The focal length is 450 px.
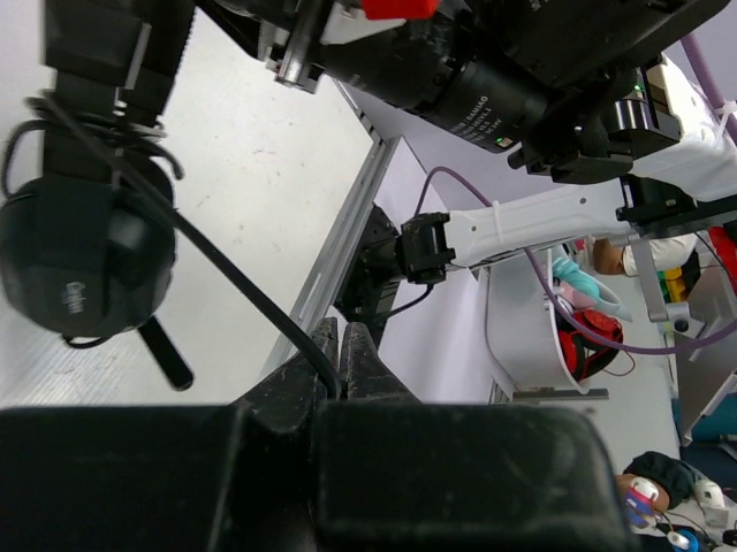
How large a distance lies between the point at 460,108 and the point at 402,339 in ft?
1.742

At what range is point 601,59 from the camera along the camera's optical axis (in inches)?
7.05

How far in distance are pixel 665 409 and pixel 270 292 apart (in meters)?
2.343

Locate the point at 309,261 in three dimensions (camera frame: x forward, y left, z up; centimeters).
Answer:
(57.0, 6.4, 2.4)

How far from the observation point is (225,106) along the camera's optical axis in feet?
1.664

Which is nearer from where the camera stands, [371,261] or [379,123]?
[371,261]

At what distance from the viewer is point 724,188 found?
372 mm

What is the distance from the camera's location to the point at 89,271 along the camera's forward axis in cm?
21.9

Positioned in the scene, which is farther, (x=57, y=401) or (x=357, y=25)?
(x=57, y=401)

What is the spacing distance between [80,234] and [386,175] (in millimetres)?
595

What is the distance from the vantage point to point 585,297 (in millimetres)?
940

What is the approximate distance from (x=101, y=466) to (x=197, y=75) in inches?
20.97

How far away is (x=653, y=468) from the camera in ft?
2.997

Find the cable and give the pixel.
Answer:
(235, 278)

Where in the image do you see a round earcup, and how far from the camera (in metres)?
[82, 266], 0.217 metres

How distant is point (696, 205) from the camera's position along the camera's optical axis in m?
0.405

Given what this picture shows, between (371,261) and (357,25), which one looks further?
(371,261)

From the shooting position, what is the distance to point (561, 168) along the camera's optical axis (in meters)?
0.237

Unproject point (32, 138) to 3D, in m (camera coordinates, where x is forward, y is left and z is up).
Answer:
(0.345, 0.252, 0.109)
